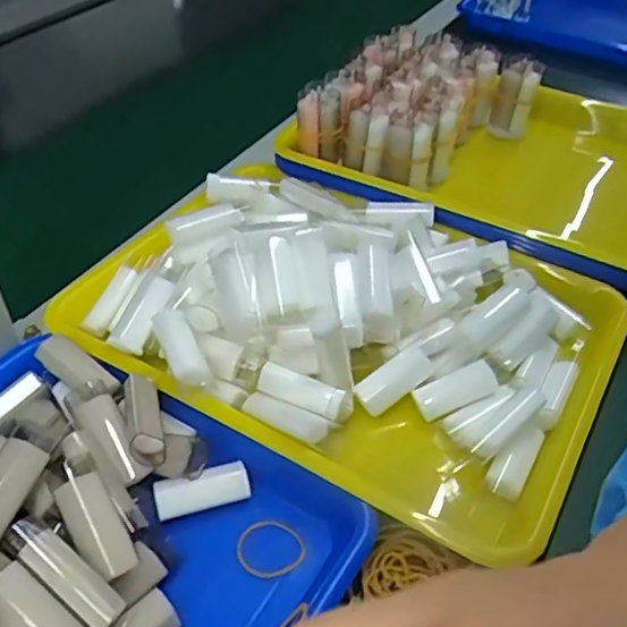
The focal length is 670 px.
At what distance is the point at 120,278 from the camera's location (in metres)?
0.46

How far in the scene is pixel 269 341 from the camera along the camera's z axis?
40.7cm

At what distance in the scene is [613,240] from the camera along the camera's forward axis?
0.79 meters

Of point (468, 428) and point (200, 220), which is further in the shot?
point (200, 220)

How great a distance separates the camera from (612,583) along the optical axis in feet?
0.64

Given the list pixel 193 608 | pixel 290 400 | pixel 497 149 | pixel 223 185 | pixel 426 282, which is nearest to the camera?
pixel 193 608

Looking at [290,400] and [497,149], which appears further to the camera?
[497,149]

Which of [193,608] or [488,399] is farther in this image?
[488,399]

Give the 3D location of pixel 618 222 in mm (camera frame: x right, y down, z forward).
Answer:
(347, -103, 760)

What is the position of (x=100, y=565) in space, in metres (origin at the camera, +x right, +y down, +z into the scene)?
(-0.097, 0.114, 0.301)

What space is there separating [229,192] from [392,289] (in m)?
0.17

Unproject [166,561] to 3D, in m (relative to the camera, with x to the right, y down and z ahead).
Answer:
(-0.073, 0.123, 0.329)

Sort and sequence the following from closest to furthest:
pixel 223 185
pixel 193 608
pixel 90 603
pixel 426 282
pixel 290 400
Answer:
pixel 90 603
pixel 193 608
pixel 290 400
pixel 426 282
pixel 223 185

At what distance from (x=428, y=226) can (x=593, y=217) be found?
14.62 inches

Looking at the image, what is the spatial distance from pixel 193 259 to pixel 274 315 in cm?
8.8

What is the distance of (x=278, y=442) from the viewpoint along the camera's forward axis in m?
0.36

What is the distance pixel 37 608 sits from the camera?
0.915 feet

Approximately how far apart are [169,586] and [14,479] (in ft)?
0.30

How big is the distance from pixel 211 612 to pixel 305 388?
126 mm

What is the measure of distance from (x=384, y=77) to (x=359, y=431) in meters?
0.33

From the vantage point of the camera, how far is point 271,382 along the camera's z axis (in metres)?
0.38

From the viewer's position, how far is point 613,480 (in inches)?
11.07

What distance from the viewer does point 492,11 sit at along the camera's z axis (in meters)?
0.86
